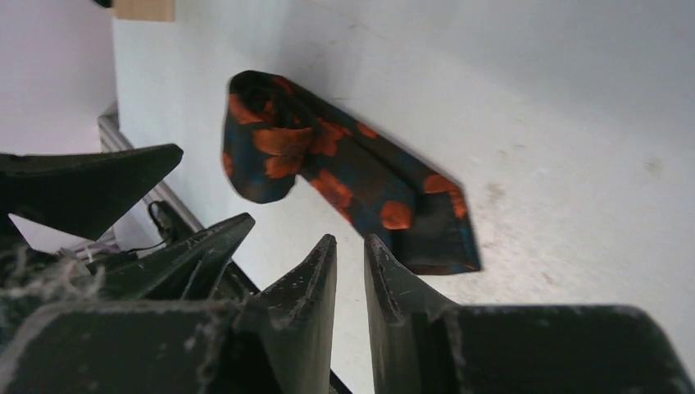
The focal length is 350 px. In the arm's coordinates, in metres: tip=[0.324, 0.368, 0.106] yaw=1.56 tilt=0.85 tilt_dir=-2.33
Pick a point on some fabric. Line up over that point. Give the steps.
Fabric: at (292, 135)
Going straight down, the gripper lands at: (447, 185)
Offset right in the picture ≈ -0.093 m
Offset up in the picture ≈ 0.027 m
Picture right, in the arm's axes = (cos(yaw), sin(yaw)) = (cos(1.56), sin(1.56)) = (0.011, 1.000)
Picture up, in the arm's axes = (-sin(yaw), cos(yaw)) = (-1.000, 0.011)
Move = offset right · picture right + offset up · picture up = -0.093 · (0.011, 1.000) + 0.027 · (-1.000, 0.011) = (-0.028, -0.093) m
New position = tip + move = (0.324, 0.368) + (-0.028, -0.093) = (0.296, 0.275) m
Length of the move = √((-0.028)² + (-0.093)²) = 0.097 m
Lined up before moving (within 0.02 m)? 0.097 ≥ 0.02, so no
